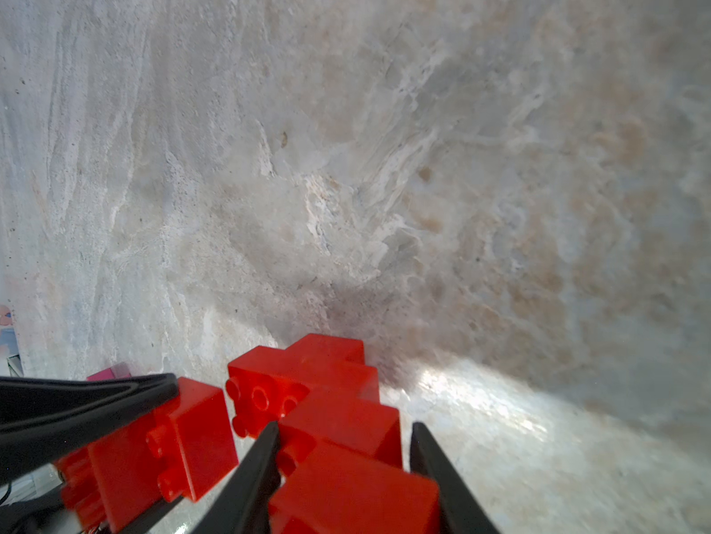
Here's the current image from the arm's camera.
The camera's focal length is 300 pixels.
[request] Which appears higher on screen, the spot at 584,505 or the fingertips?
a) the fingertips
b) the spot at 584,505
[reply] a) the fingertips
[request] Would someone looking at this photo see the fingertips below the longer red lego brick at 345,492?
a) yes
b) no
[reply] b) no
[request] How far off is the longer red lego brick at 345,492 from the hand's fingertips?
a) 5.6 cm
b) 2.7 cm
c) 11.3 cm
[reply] b) 2.7 cm
